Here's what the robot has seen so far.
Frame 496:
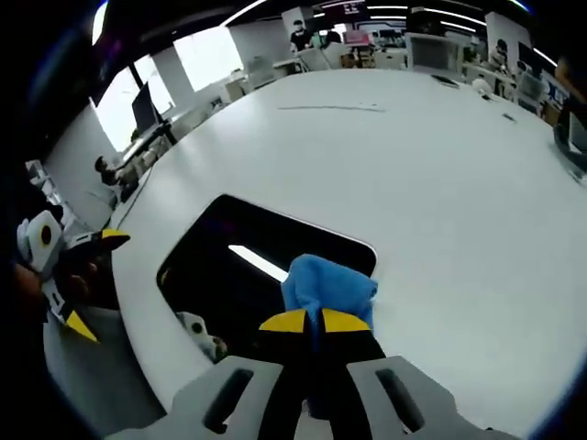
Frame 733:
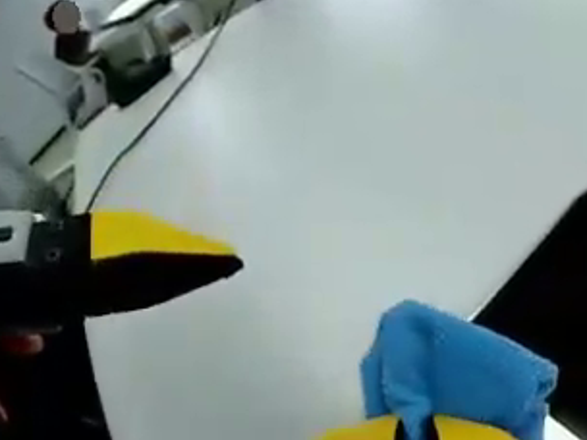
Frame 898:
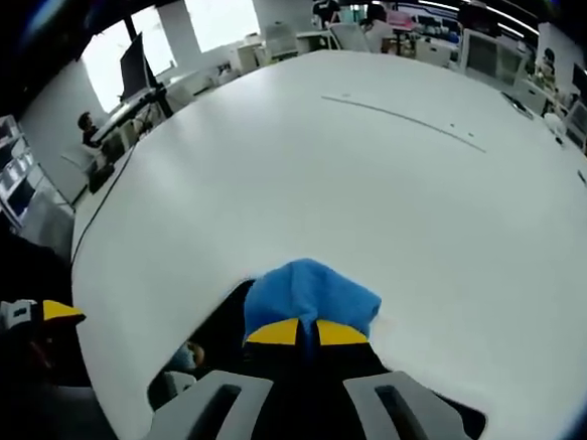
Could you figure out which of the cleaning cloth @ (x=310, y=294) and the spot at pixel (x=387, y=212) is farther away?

spot at pixel (x=387, y=212)

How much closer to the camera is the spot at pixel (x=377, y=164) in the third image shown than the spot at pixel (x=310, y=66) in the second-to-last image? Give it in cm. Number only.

13.9

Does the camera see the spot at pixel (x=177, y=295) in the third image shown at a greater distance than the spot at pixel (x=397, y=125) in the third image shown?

no

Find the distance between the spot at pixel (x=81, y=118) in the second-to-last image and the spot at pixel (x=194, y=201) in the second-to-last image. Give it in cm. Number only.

234.2

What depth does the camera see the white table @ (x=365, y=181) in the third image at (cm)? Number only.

20.1

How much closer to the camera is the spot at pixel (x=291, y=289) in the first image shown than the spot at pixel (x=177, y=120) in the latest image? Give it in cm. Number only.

35.1

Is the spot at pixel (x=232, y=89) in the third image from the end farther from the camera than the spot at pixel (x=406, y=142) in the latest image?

yes

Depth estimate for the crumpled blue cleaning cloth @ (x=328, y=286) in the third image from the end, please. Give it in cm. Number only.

11.7

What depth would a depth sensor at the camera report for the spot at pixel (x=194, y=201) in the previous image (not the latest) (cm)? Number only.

28.7

